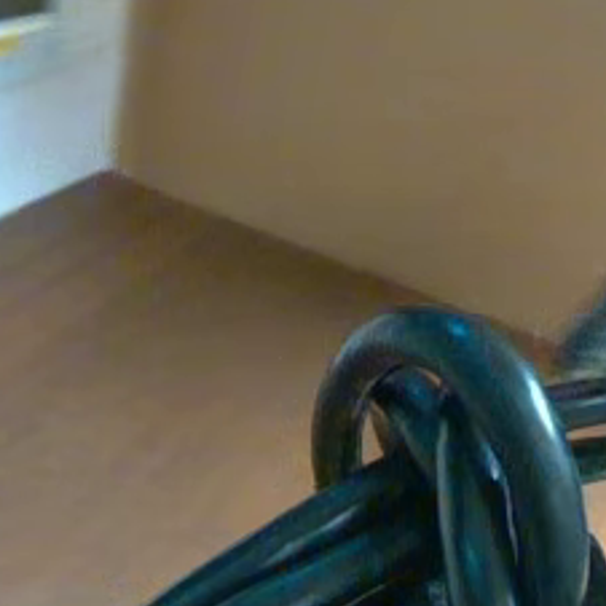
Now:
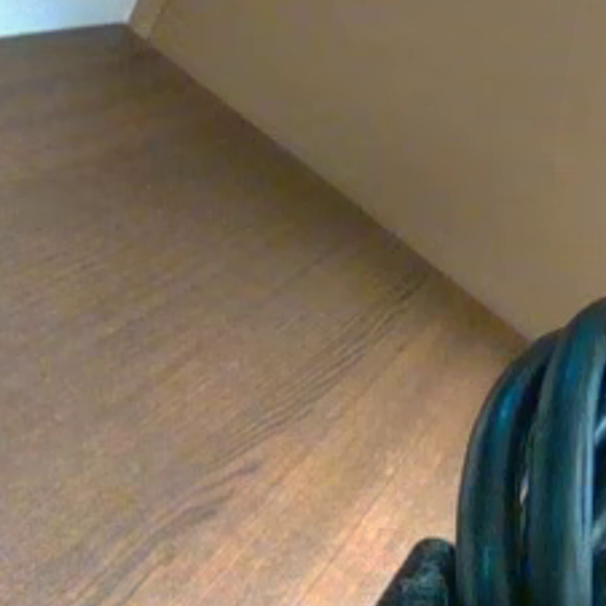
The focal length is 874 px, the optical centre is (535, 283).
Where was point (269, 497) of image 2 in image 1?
hidden
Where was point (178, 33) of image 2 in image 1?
[154, 163]
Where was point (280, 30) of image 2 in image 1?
[246, 131]
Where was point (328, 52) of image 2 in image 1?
[296, 136]
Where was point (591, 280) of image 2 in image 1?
out of view
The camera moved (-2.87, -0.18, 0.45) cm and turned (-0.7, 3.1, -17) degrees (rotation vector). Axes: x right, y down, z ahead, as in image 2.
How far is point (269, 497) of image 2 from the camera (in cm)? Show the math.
In image 1: hidden, so can't triangulate
Estimated depth ≈ 55.7 cm
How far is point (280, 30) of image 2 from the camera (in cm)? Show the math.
In image 1: (246, 131)
Lens distortion: small
Without the rotation = (246, 131) rotated by (0.7, -3.1, 17) degrees = (253, 31)
Parallax in x = 253 - 280 = -27 px
Pixels from centre = 253 - 535 = -282 px
Depth = (focal length * move right - pixels from centre * move ahead) / parallax = (874 * (-2.87) - (-282) * 0.45) / (-27) = (-2508.38 - (-126.9)) / (-27) = -2381.48 / (-27) = 88.2 cm
